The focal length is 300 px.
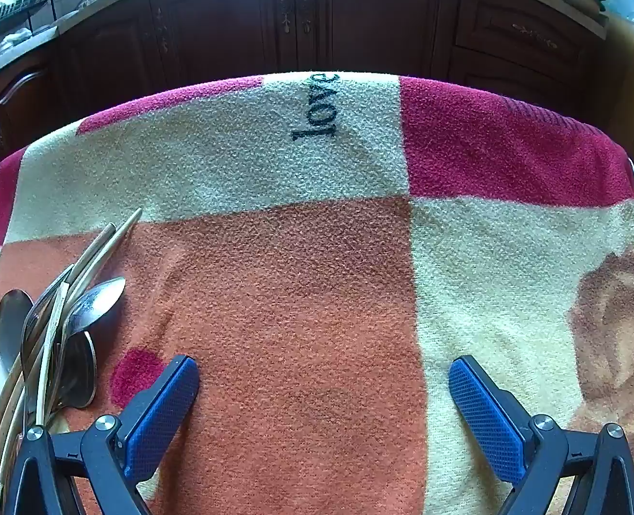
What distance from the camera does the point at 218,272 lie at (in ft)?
0.447

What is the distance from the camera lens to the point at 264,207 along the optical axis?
0.493ft

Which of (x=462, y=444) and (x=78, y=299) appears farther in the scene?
(x=78, y=299)

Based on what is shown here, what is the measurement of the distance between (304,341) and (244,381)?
29mm

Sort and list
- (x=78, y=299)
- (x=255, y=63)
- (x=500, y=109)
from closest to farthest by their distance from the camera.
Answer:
(x=78, y=299) < (x=500, y=109) < (x=255, y=63)

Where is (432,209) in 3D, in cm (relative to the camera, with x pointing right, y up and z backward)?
(5.8, 2.5, -14.2)

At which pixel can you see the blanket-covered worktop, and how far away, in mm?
[298,295], 128 mm

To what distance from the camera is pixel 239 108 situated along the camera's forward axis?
0.529 feet

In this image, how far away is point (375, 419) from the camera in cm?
9.5

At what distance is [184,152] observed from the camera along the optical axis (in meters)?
0.161

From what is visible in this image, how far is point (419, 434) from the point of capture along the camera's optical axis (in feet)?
0.296

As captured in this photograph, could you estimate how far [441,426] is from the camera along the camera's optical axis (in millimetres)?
91

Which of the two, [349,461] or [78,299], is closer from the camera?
[349,461]

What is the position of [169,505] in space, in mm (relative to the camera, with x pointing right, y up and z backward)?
(-56, -91, -71)

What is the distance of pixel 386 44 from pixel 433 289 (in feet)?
2.514

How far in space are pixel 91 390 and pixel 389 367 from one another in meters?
0.130

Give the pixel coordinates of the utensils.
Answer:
[52,333]

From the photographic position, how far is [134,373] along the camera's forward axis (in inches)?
4.12

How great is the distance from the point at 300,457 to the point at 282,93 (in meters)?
0.186
